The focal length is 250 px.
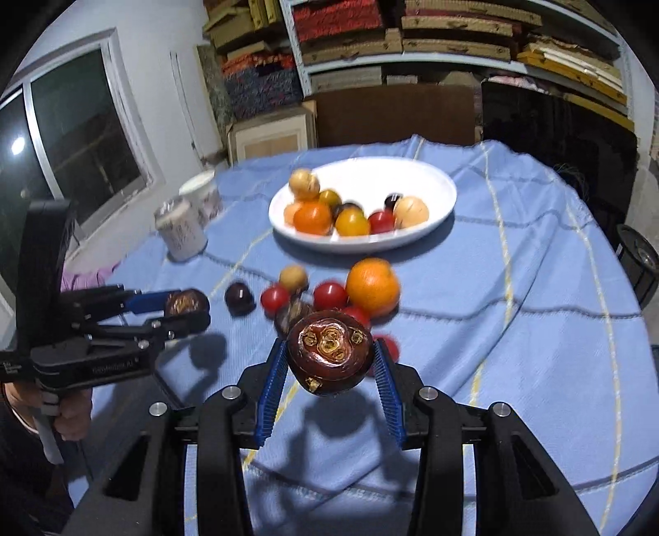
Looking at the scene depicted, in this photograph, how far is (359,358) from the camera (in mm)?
108

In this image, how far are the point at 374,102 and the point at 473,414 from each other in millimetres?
1360

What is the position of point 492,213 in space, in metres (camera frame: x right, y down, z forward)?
(0.227, -0.095, 0.296)

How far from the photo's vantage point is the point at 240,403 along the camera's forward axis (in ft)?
0.229

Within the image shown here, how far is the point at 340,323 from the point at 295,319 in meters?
0.094

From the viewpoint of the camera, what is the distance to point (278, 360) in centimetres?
9.8

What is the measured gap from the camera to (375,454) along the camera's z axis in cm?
12.7

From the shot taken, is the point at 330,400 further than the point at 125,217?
No

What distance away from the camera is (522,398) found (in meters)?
0.131

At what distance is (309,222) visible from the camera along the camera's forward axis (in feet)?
0.923

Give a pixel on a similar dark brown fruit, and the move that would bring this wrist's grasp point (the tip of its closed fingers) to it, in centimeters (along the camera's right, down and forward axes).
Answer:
(329, 351), offset (-0.2, -0.6, -2.1)

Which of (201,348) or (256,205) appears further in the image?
(256,205)

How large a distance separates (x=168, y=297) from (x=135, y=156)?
1.459 m

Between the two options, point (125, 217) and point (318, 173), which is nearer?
point (318, 173)

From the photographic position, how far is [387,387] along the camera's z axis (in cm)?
8.6

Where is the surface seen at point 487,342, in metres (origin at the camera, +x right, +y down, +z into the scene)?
(0.116, 0.045, 0.159)

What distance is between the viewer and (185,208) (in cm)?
32.0

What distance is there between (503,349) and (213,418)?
0.204 meters
